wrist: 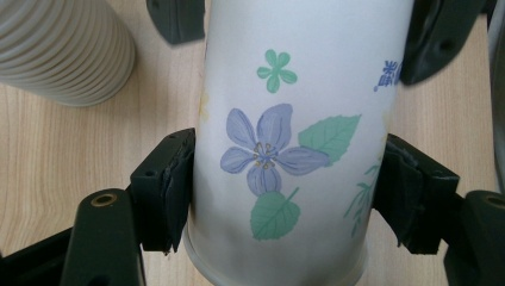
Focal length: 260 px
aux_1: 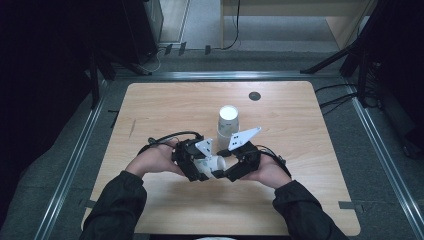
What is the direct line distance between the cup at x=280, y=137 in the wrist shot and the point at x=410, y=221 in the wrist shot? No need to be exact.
approx. 4 centimeters
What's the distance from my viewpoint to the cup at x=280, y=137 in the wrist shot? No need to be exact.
approx. 6 centimeters
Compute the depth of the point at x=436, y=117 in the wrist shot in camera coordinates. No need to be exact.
approx. 18 centimeters
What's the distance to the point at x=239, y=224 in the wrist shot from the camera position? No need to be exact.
approx. 7 centimeters
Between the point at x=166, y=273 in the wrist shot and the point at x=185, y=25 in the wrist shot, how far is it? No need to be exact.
approx. 15 centimeters
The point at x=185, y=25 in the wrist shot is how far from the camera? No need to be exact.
approx. 9 centimeters
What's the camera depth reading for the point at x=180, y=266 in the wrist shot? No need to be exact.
approx. 17 centimeters
